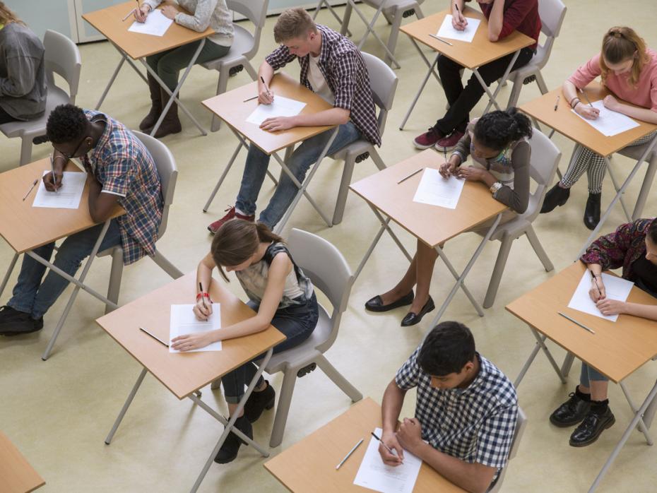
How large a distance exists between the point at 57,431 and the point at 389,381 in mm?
1568

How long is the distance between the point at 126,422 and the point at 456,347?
190cm

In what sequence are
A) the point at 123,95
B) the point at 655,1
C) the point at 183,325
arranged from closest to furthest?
1. the point at 183,325
2. the point at 123,95
3. the point at 655,1

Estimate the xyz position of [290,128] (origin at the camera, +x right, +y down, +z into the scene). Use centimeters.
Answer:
(-20, -62, 447)

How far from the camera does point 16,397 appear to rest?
13.3ft

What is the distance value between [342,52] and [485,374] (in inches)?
90.2

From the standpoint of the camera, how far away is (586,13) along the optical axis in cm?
725

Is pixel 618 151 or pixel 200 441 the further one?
pixel 618 151

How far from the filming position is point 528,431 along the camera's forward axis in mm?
3934

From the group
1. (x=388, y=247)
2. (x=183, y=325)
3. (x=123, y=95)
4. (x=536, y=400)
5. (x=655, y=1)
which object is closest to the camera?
(x=183, y=325)

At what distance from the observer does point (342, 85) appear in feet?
14.9

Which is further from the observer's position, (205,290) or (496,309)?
(496,309)

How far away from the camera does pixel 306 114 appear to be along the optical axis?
4.54m

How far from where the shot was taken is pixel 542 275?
15.7 feet

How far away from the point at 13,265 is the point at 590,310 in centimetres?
281

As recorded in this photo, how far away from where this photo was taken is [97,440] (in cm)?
386

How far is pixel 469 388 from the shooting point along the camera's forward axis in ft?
9.13

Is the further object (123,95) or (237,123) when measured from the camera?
(123,95)

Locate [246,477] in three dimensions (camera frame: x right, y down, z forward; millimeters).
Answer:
(-359, 1006, 3725)

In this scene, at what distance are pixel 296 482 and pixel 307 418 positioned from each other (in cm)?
123

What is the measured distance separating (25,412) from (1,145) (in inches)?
90.7

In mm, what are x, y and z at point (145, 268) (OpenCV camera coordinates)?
(-1020, 124, 4770)

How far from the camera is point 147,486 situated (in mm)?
3674
